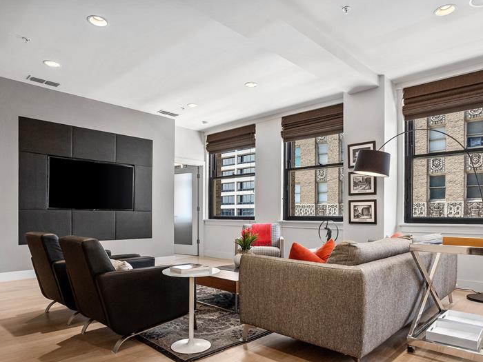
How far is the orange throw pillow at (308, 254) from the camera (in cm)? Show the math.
Endpoints: (289, 254), (324, 261)
Actual size ≈ 25.6 cm
Size in pixels = √((324 - 289)² + (261 - 254)²) = 36 px
Focal length ≈ 350 px
Depth = focal length · actual size / size in pixels = 350 · 25.6 / 36 = 248.9 cm
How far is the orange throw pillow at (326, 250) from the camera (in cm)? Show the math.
Endpoints: (334, 241), (318, 258)
Actual size ≈ 18.3 cm
Size in pixels = √((334 - 318)² + (258 - 241)²) = 23 px
Depth = focal length · actual size / size in pixels = 350 · 18.3 / 23 = 278.5 cm
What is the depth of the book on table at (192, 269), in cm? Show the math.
Endpoints: (169, 270), (211, 267)
Actual size ≈ 29.0 cm
Size in pixels = √((211 - 169)² + (270 - 267)²) = 42 px
Depth = focal length · actual size / size in pixels = 350 · 29.0 / 42 = 241.7 cm
